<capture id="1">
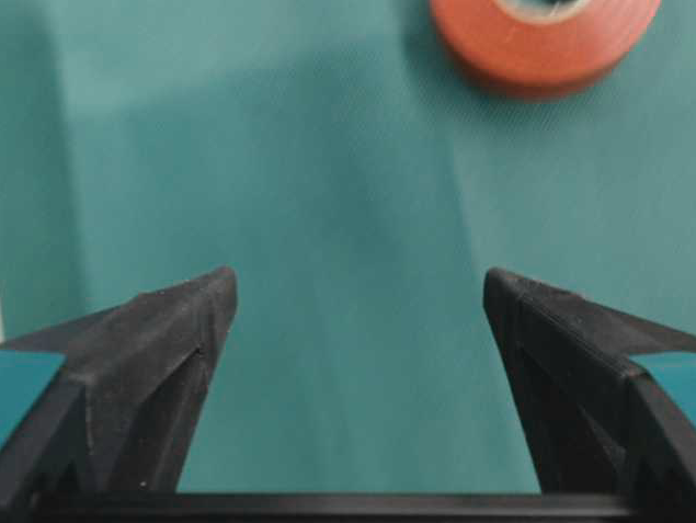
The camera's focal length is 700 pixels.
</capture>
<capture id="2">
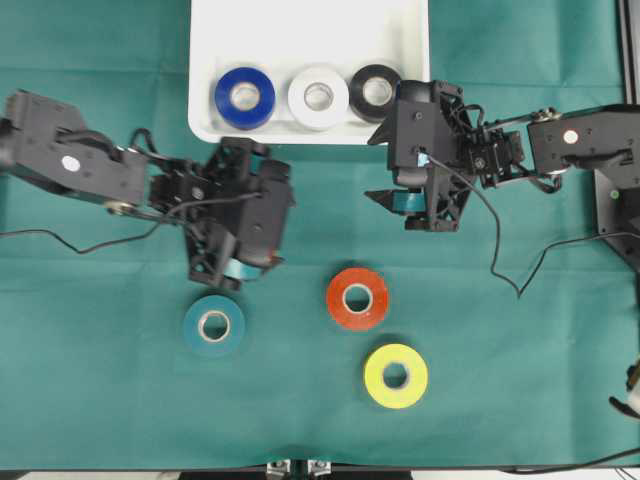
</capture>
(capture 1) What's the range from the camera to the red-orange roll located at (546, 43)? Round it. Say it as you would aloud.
Twenty-two centimetres
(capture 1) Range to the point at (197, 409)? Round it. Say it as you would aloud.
Fourteen centimetres
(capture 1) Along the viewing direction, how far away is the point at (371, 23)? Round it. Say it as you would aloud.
Twenty-four centimetres
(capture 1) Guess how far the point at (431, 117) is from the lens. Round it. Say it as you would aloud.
Twenty-four centimetres
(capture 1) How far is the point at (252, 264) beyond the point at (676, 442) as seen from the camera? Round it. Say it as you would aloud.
Fifteen centimetres
